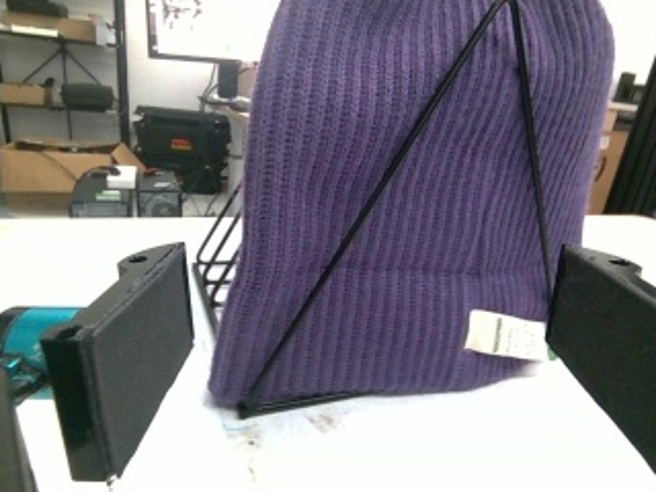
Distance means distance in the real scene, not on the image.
<question>What's the length of the vector from the spot at pixel column 531, row 351 to the spot at pixel column 329, row 54?</question>
<answer>19cm</answer>
<question>From the camera, how far is the spot at pixel column 515, row 283?</question>
<answer>23cm</answer>
<question>Need depth of the spot at pixel column 531, row 351 from the camera.</question>
<answer>24cm</answer>
<question>The spot at pixel column 361, row 37 vs the spot at pixel column 519, row 275: is the first one farther from the camera?</question>
<answer>no</answer>
<question>How far away does the spot at pixel column 464, row 347 sit from the point where this was shot?</question>
<answer>22cm</answer>
<question>Guess how far the spot at pixel column 329, row 54 is from the lens.</question>
<answer>16cm</answer>
